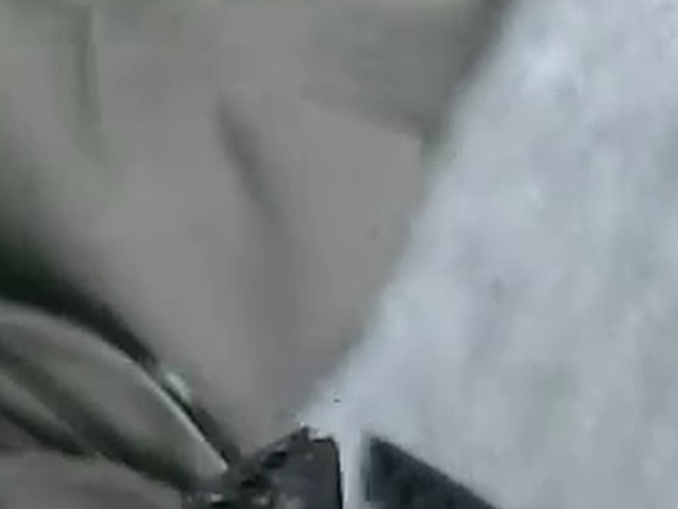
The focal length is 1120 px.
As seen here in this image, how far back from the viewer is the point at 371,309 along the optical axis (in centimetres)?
20.5

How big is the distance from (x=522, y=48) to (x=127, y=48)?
7.1 cm

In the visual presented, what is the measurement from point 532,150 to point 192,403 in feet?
0.257

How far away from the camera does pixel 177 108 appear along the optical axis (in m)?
0.188

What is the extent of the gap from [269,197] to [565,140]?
58mm

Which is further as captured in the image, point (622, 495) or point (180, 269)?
point (622, 495)

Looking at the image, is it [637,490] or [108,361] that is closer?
[108,361]

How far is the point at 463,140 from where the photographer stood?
20.6cm

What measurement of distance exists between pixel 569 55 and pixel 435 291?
0.164 ft

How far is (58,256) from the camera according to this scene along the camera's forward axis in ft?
0.593

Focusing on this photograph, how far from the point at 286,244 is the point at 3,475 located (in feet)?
0.201

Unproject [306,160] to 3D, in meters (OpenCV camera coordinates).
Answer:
(-0.006, -0.016, 0.197)

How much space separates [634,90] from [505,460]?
0.075 meters

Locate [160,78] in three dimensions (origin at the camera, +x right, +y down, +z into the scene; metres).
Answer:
(-0.029, -0.028, 0.187)

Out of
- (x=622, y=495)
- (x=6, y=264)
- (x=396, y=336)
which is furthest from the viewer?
(x=622, y=495)

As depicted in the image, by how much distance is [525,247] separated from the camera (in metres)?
0.213

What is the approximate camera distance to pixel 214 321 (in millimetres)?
191

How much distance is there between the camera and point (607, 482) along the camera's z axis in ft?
0.747

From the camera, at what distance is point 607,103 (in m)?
0.215

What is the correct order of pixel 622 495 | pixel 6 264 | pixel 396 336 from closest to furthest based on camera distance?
pixel 6 264
pixel 396 336
pixel 622 495

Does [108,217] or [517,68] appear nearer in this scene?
[108,217]

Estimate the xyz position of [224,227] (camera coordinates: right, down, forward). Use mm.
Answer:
(-19, -5, 192)

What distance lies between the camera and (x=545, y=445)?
0.222 meters
